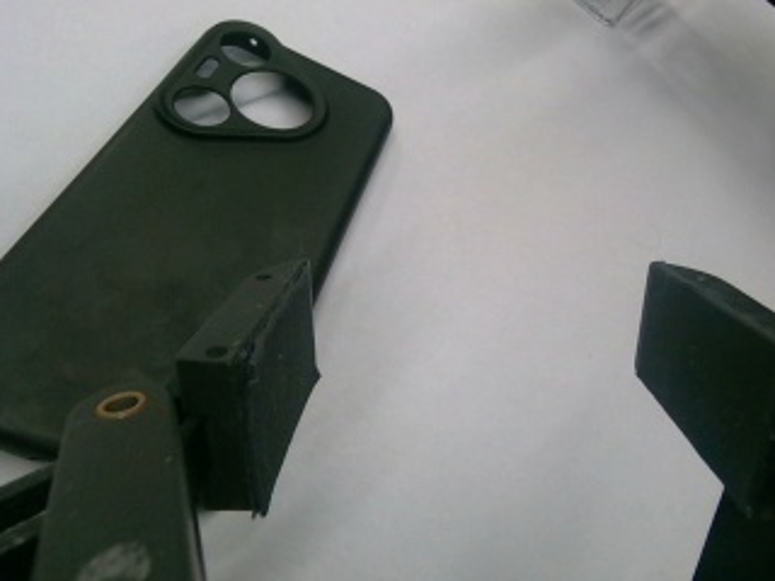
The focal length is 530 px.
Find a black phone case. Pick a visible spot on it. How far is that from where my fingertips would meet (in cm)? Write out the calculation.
Where the fingertips would meet: pixel (470, 300), depth ≈ 11.2 cm
Black phone case: pixel (197, 204), depth ≈ 15.9 cm
Ahead = object depth - fingertip depth = 15.9 - 11.2 = 4.7 cm
Right of the fingertips ≈ -7.9 cm
Down from the fingertips ≈ -2.8 cm
Straight-line distance = sqrt(ahead^2 + right^2 + down^2) = sqrt(4.7^2 + (-7.9)^2 + (-2.8)^2) = 9.6 cm
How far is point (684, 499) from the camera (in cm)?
18.8
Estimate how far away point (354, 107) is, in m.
0.203
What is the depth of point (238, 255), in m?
0.157
